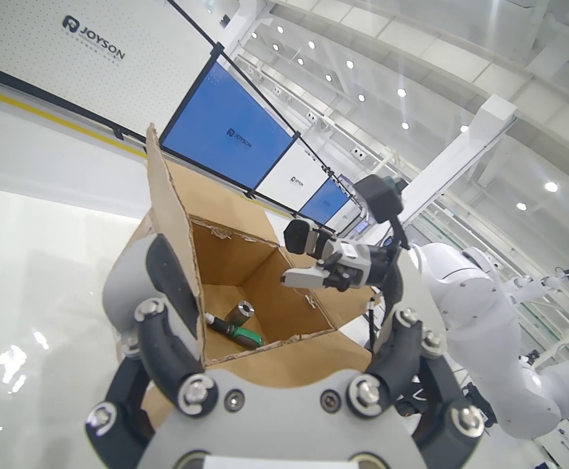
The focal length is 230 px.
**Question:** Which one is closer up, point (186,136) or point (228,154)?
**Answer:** I'd say point (186,136).

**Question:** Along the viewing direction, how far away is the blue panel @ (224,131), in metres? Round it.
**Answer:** About 2.5 meters.

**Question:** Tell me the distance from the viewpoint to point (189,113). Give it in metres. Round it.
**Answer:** Somewhere near 2.2 meters.

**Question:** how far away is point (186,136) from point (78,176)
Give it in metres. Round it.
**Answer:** About 1.2 meters.

